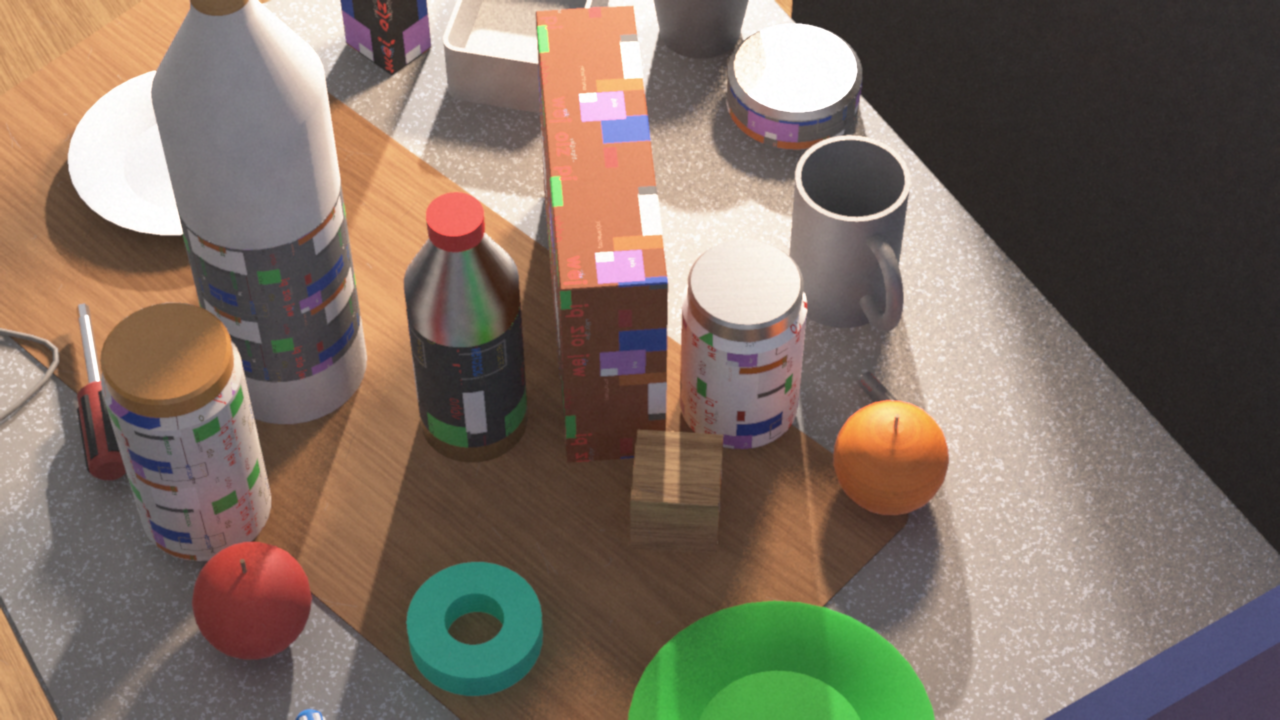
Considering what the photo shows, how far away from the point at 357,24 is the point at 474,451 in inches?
13.33

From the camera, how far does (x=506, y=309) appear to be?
4.065ft

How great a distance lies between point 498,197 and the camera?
1454mm

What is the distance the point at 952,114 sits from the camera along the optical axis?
5.671 ft

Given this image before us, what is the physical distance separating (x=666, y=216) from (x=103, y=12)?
161.6 centimetres

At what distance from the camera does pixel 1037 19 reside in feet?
5.150

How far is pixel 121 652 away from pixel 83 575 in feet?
0.183

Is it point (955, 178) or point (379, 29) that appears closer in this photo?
point (379, 29)

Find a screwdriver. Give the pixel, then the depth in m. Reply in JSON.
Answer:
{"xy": [95, 412], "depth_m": 1.321}

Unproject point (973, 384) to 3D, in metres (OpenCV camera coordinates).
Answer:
(0.195, 0.014, 1.365)

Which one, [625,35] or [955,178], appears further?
[955,178]

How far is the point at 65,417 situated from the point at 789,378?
0.419 m

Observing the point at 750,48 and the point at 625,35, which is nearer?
the point at 625,35

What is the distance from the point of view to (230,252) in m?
1.226

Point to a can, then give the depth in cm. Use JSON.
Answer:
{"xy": [793, 86], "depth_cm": 146.4}

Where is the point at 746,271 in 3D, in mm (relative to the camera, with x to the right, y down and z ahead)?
(58, -48, 1267)

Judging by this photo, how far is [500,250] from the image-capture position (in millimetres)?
1241

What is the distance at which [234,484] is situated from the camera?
124.3 cm

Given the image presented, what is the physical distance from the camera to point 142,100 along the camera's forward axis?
1.485 meters
